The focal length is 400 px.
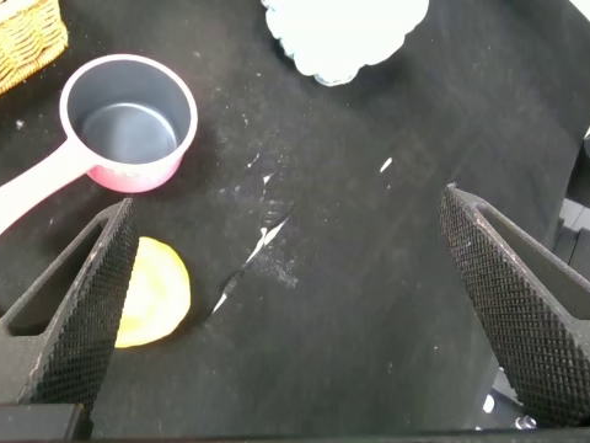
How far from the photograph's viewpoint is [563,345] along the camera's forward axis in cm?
7.6

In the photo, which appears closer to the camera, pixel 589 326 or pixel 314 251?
pixel 589 326

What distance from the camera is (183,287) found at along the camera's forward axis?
0.809 feet

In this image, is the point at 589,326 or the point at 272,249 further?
the point at 272,249

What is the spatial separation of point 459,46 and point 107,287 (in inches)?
21.18

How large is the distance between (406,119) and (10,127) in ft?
1.205

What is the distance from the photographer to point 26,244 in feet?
0.832

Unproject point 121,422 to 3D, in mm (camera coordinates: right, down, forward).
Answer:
(-113, 131, 247)

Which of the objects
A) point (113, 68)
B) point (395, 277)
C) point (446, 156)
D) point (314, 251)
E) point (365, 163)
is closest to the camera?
point (113, 68)

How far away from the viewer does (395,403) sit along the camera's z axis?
0.334 metres

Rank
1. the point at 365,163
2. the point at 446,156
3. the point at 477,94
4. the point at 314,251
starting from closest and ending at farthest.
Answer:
the point at 314,251
the point at 365,163
the point at 446,156
the point at 477,94

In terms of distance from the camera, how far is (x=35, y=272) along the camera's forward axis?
0.824 ft

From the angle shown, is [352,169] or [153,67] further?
[352,169]

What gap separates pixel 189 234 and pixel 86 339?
22.6 centimetres

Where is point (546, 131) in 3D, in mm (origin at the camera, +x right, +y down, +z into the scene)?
(314, -114, 527)

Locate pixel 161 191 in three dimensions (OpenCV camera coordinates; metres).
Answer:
(-0.105, -0.024, 0.304)

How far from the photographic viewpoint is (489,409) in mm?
376

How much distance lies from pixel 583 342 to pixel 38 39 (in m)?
0.346

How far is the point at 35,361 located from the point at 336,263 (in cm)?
29.5

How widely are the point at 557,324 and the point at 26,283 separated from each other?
284 millimetres

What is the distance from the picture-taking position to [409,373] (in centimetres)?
34.7

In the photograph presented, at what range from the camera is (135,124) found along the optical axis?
31.0cm

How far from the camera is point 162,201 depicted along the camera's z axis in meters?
0.302
